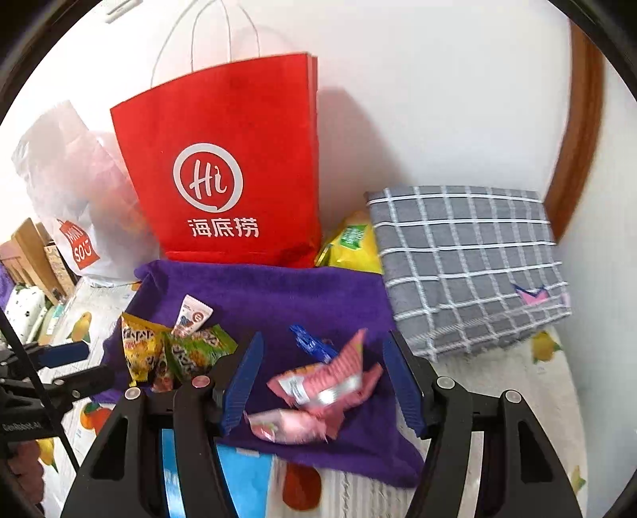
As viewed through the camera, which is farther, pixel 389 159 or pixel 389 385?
pixel 389 159

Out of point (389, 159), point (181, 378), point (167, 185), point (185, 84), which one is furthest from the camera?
point (389, 159)

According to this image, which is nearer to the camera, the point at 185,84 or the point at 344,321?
the point at 185,84

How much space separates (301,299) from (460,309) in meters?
0.191

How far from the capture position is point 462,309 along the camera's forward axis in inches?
9.80

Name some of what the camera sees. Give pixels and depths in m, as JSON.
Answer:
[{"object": "grey checked cloth", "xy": [470, 263], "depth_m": 0.284}, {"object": "yellow bag", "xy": [351, 243], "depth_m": 0.306}, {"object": "pink snack packets", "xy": [318, 386], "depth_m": 0.181}, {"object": "red paper bag", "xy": [223, 159], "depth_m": 0.207}]

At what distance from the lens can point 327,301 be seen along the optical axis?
0.292 meters

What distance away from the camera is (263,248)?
0.946 ft

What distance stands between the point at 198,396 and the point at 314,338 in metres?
0.155

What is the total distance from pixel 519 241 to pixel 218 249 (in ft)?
1.462

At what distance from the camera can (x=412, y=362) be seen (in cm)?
8.3

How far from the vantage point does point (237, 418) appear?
0.070 meters

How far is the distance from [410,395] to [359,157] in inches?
13.09

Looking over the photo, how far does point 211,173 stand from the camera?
0.217 metres

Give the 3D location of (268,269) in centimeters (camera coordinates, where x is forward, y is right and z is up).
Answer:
(29.6, -6.8, 0.2)

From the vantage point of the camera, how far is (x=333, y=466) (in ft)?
0.483

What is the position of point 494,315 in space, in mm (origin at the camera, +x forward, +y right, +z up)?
(242, 207, -54)

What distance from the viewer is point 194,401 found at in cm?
6.0
